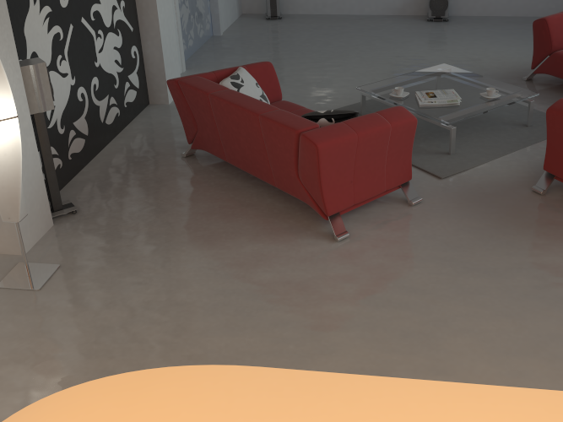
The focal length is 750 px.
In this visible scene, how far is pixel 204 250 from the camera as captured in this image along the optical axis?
487 cm

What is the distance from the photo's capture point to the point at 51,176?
207 inches

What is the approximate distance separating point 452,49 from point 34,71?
5.25 metres

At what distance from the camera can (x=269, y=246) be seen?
487 cm

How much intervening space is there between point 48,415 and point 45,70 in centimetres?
407

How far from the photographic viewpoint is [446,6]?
960 centimetres

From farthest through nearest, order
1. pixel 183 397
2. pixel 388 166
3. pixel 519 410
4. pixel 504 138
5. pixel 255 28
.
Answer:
pixel 255 28
pixel 504 138
pixel 388 166
pixel 183 397
pixel 519 410

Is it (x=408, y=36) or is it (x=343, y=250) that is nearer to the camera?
(x=343, y=250)

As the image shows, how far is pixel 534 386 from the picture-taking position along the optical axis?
358 cm

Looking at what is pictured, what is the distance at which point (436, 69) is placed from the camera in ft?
23.0

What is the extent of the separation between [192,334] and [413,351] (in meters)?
1.19

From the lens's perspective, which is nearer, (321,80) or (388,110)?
(388,110)

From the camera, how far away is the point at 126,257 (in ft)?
15.9

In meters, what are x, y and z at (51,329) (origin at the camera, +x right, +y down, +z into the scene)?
(-1.25, 0.65, 4.21)

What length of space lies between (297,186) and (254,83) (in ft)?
4.16

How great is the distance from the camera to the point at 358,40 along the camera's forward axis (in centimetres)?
910

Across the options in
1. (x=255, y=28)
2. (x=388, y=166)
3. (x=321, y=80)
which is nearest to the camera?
(x=388, y=166)

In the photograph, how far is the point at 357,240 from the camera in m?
4.87

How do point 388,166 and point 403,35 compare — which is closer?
point 388,166

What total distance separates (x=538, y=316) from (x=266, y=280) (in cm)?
157

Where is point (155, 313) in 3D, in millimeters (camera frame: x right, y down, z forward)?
(-705, 576, 4292)

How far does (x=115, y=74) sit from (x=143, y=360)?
3376mm

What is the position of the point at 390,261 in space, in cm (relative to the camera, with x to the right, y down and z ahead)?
(68, 31, 463)
